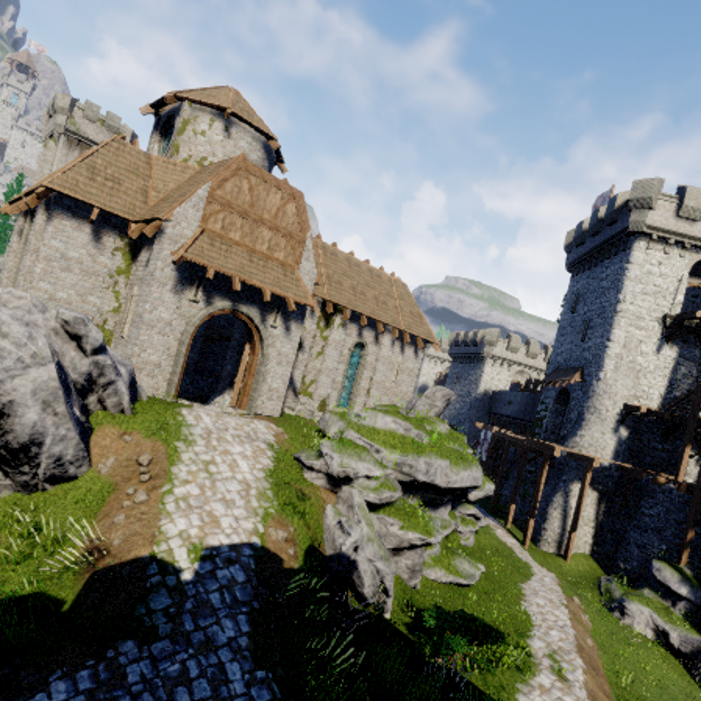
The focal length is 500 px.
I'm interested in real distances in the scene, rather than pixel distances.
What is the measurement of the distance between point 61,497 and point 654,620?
23.5 meters

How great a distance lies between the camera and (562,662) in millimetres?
13940

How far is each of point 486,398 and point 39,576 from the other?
52.0m

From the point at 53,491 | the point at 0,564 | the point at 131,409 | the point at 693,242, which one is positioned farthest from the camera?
the point at 693,242

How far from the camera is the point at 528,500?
111 feet

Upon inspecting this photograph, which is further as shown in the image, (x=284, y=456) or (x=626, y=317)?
(x=626, y=317)

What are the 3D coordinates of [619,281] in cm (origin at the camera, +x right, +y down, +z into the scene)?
(1686, -426, 3134)

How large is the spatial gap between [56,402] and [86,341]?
2.17 meters

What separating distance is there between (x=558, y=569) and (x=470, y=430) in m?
30.6

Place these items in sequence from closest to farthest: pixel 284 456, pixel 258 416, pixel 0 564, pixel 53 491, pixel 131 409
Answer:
pixel 0 564 < pixel 53 491 < pixel 131 409 < pixel 284 456 < pixel 258 416

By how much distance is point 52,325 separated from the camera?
13.6m

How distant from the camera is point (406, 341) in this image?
2932 centimetres

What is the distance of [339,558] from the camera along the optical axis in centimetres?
1325

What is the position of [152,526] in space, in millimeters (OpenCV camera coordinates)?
(-4476, 3999, 11182)

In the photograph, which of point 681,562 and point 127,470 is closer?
point 127,470

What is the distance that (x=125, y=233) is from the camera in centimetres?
1903

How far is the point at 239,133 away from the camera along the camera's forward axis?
861 inches

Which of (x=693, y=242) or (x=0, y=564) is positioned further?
(x=693, y=242)

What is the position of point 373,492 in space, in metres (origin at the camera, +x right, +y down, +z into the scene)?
(0.75, 4.55, 15.74)

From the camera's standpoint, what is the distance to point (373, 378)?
28.5 meters

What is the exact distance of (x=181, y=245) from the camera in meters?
17.3

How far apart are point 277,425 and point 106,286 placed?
815 cm

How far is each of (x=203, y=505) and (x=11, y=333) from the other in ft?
19.5
